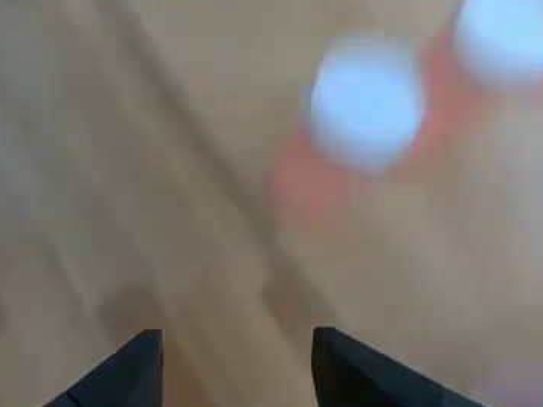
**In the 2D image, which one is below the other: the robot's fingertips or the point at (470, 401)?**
the point at (470, 401)

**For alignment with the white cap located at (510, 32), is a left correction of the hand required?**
nope

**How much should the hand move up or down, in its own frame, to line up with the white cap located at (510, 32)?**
up 7.3 centimeters

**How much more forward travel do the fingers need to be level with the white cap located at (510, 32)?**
12.3 centimeters

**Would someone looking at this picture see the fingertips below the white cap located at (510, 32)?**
yep

